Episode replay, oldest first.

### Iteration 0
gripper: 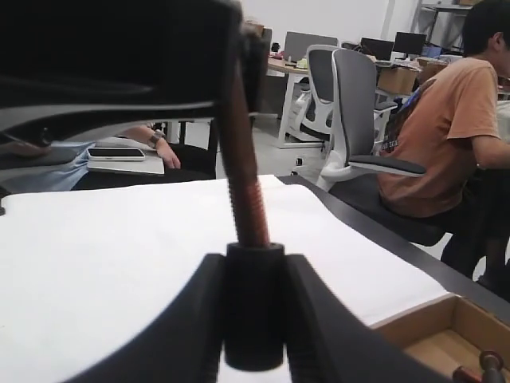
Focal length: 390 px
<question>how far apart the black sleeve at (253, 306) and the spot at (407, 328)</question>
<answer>It comes to 338 mm.</answer>
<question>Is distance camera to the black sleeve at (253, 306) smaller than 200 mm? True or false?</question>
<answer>True.</answer>

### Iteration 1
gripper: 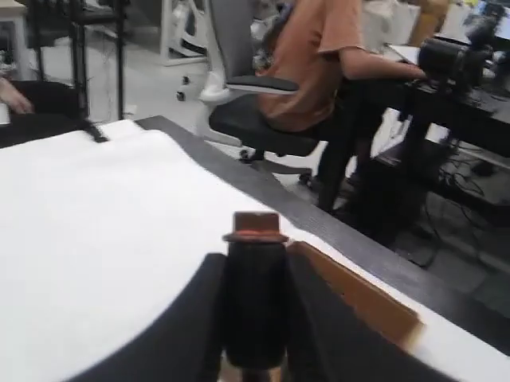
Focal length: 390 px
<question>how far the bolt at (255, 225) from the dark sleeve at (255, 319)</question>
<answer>~26 mm</answer>
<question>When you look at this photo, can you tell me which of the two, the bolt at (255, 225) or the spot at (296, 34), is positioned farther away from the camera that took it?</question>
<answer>I'd go with the spot at (296, 34).</answer>
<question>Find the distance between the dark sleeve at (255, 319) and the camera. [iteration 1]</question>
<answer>Estimated at 103 mm.</answer>

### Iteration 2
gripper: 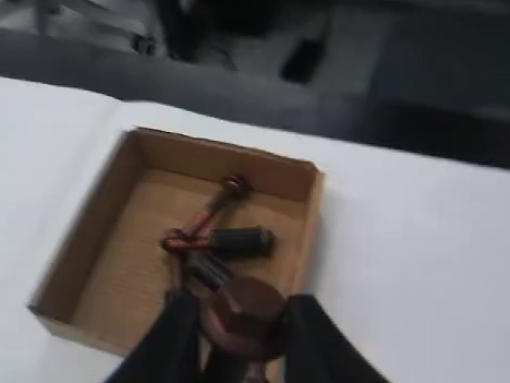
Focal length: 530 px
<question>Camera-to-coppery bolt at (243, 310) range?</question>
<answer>The camera is 109 mm from the coppery bolt at (243, 310).</answer>
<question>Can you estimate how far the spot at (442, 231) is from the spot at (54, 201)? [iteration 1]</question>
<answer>Roughly 1689 mm in a straight line.</answer>
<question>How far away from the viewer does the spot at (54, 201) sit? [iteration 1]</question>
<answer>Looks like 496 mm.</answer>
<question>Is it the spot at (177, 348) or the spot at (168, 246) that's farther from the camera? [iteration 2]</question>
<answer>The spot at (168, 246), it's more distant.</answer>
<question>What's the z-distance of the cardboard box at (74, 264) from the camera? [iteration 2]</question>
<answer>The camera is 353 mm from the cardboard box at (74, 264).</answer>
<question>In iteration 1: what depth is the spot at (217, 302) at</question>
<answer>The depth is 94 mm.</answer>
